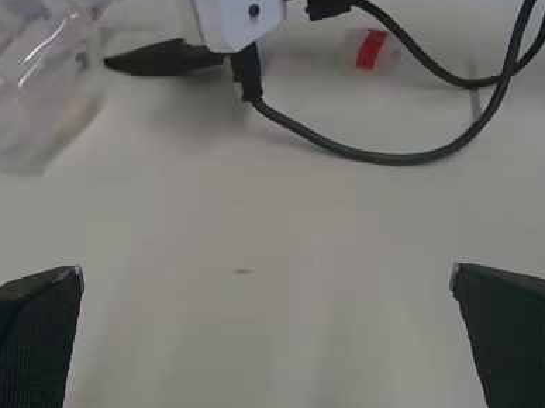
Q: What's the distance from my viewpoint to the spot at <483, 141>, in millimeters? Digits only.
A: 305
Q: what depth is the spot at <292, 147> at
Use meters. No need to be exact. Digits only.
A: 0.29
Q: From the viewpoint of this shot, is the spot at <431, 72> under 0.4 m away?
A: yes
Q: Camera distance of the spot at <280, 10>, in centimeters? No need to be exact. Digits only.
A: 25
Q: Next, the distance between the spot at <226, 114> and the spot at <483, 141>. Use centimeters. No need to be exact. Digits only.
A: 14
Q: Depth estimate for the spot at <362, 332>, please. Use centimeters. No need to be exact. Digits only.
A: 21
